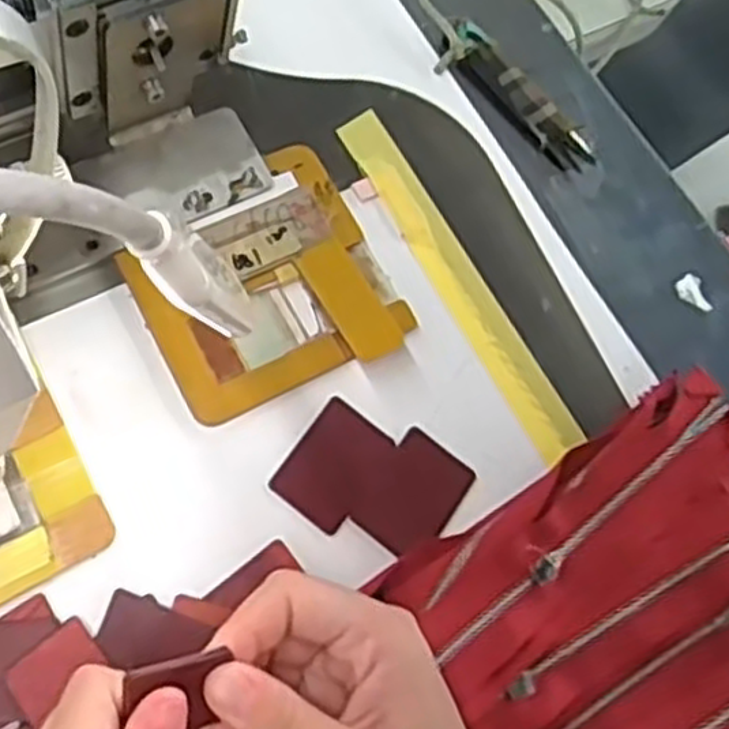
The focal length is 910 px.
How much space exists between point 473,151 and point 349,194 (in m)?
0.074

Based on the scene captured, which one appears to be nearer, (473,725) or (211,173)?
(473,725)

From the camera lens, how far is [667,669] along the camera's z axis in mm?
427

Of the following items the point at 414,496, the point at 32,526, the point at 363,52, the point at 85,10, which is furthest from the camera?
the point at 363,52

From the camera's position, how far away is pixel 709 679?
16.81 inches

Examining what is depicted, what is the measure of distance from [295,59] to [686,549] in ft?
0.976

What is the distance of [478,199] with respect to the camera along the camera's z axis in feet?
1.551

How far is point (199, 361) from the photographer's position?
40.9 centimetres

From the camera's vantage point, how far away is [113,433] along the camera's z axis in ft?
1.287

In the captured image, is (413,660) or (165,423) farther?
(165,423)

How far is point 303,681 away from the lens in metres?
0.331

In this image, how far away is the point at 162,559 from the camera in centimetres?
38.3

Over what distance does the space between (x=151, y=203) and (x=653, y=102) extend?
1.300m

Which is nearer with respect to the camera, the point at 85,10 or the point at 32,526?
the point at 85,10

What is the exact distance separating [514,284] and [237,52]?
0.186 metres

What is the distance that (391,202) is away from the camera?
18.09 inches

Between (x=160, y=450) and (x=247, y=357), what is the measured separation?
58 millimetres

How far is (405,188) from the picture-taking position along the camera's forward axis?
0.463m

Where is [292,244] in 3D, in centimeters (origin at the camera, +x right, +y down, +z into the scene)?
(-3.5, -5.8, 43.1)

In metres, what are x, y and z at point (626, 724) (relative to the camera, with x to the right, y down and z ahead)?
(0.100, 0.140, 0.416)

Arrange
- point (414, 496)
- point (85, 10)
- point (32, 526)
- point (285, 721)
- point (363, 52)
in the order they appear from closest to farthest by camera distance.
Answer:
point (285, 721)
point (85, 10)
point (32, 526)
point (414, 496)
point (363, 52)

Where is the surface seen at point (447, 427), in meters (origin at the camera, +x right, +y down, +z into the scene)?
(0.035, 0.025, 0.432)

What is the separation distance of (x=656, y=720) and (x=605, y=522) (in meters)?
0.077
